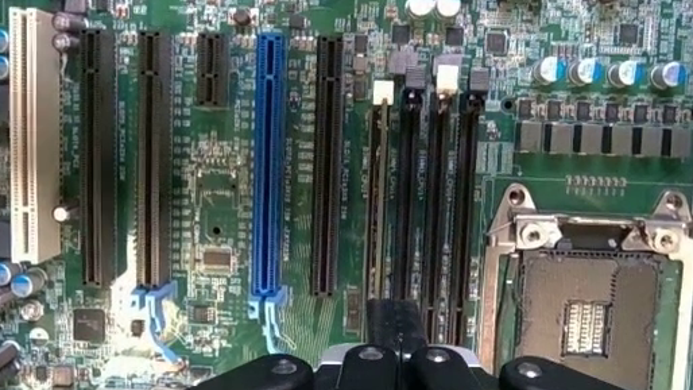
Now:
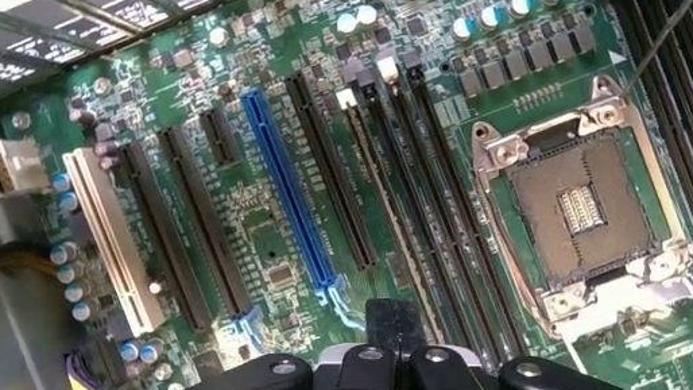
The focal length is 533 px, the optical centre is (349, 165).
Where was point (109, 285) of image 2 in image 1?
[8, 186]
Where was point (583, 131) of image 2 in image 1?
[628, 245]
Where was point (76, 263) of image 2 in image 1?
out of view
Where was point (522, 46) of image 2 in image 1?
[604, 120]
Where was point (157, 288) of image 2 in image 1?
[63, 215]
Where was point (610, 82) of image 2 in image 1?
[681, 204]
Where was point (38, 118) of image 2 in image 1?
out of view
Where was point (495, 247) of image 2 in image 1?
[472, 330]
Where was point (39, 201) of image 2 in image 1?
out of view
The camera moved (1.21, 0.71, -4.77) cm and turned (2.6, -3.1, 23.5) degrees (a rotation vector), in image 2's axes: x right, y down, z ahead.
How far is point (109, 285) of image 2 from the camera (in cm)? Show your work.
Match in image 1: (8, 186)
Lens distortion: small
Corrected for the turn = (8, 186) rotated by (-2.6, 3.1, -23.5) degrees = (84, 334)
Disparity in y = 334 - 285 = 49 px
Pixels from centre = 334 - 165 = 169 px
Depth = (focal length × move down - pixels from centre × move ahead) / disparity = (533 × 0.71 - 169 × (-4.77)) / 49 = (378.43 - (-806.13)) / 49 = 1184.56 / 49 = 24.2 cm
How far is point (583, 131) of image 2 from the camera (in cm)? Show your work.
Match in image 1: (628, 245)
Lens distortion: small
Corrected for the turn = (628, 245) rotated by (-2.6, 3.1, -23.5) degrees = (680, 144)
Disparity in x = 680 - 583 = 97 px
Pixels from centre = 680 - 349 = 331 px
Depth = (focal length × move right - pixels from centre × move ahead) / disparity = (533 × 1.21 - 331 × (-4.77)) / 97 = (644.93 - (-1578.87)) / 97 = 2223.8 / 97 = 22.9 cm
